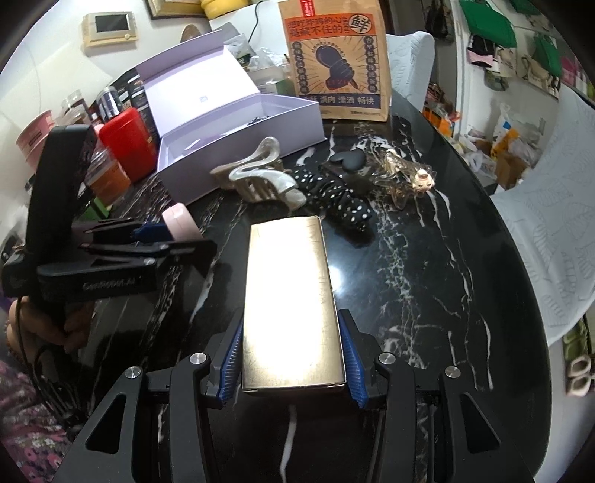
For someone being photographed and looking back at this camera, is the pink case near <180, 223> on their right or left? right
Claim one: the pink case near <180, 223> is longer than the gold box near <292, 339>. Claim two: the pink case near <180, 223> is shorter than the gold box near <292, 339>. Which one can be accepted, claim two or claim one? claim two
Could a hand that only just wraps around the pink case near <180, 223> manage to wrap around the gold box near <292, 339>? no
